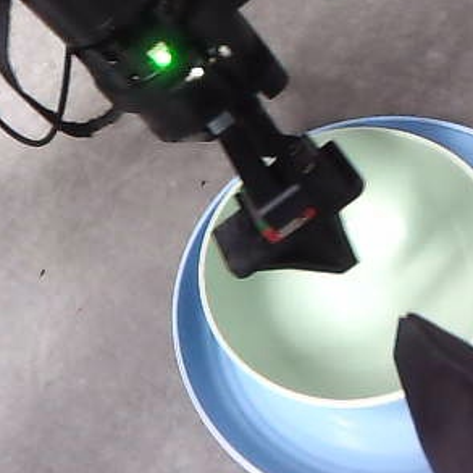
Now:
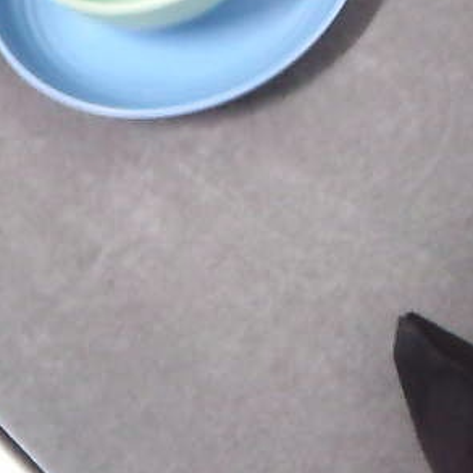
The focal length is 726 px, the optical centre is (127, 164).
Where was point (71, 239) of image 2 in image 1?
out of view
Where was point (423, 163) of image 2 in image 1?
hidden
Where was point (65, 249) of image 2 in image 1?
out of view
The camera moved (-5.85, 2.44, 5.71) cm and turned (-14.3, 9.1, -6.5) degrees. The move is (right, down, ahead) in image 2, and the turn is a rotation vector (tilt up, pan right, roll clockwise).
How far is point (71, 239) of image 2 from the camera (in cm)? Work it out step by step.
In image 1: out of view, so can't triangulate
Estimated depth: about 35.3 cm
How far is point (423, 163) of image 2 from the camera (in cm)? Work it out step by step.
In image 1: hidden, so can't triangulate
Estimated depth: about 31.9 cm
